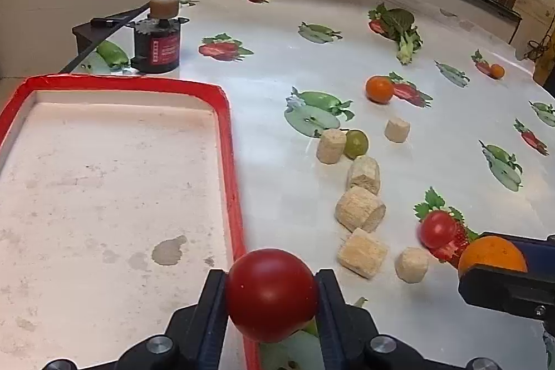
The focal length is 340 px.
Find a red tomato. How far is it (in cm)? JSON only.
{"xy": [270, 287], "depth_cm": 10.5}
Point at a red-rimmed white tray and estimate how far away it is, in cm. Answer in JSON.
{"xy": [97, 207], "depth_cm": 23.1}
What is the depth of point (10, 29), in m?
1.34
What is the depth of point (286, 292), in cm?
10.5
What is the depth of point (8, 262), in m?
0.18
